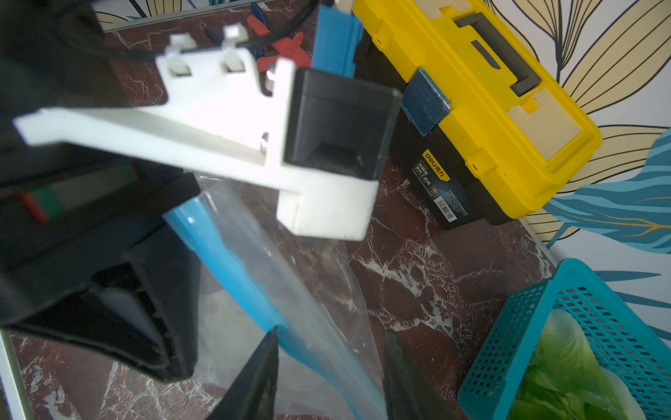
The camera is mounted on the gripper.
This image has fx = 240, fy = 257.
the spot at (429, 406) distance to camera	60 millimeters
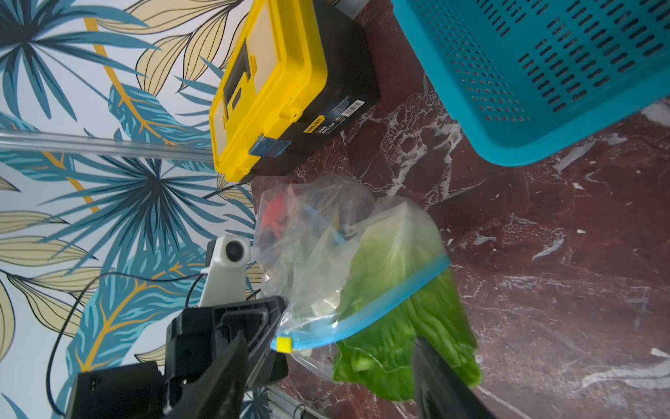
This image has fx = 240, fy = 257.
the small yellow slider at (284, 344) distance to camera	178 millimeters
